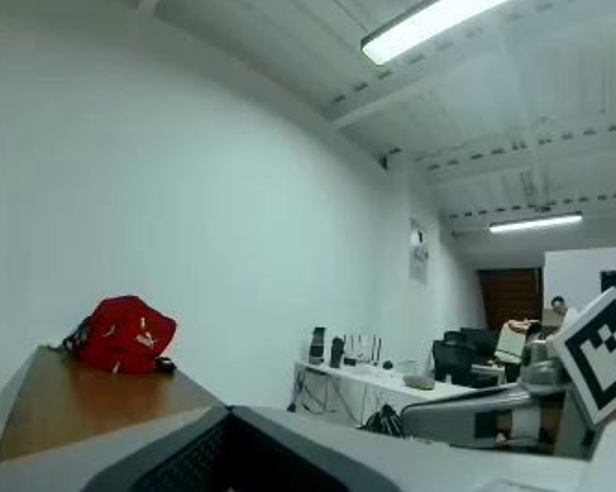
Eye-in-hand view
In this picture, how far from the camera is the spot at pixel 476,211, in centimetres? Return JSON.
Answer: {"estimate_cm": 421}
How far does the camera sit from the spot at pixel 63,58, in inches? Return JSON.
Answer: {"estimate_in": 35}
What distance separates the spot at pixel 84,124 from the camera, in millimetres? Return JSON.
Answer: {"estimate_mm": 965}
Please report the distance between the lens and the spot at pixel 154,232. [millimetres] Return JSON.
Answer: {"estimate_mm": 1174}
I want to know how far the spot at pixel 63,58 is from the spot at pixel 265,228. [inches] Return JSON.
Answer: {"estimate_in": 57}
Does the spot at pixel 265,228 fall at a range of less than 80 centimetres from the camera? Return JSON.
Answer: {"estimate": false}
